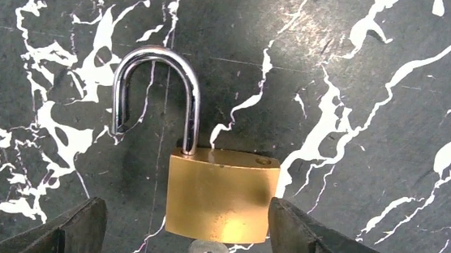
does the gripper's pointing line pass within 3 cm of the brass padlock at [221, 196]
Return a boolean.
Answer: true
